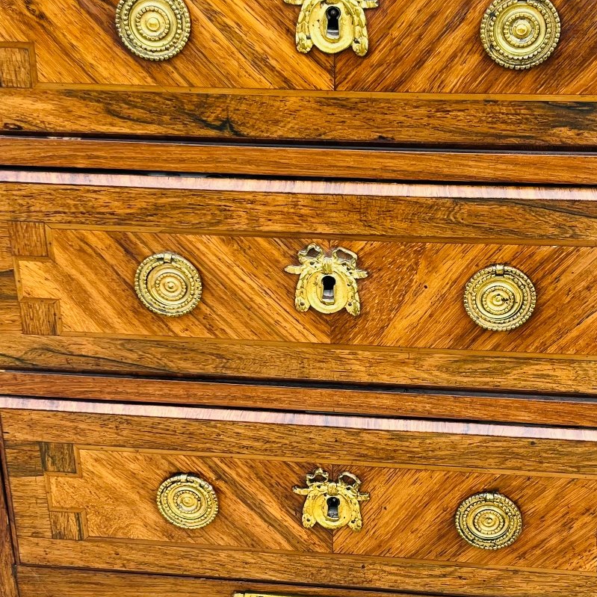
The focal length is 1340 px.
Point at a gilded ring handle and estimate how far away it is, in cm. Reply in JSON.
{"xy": [520, 29], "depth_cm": 98.0}
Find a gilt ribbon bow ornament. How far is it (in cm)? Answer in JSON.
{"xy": [332, 12], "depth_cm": 99.3}
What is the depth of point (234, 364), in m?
1.110
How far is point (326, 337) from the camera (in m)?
1.091
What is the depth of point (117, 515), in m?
1.166
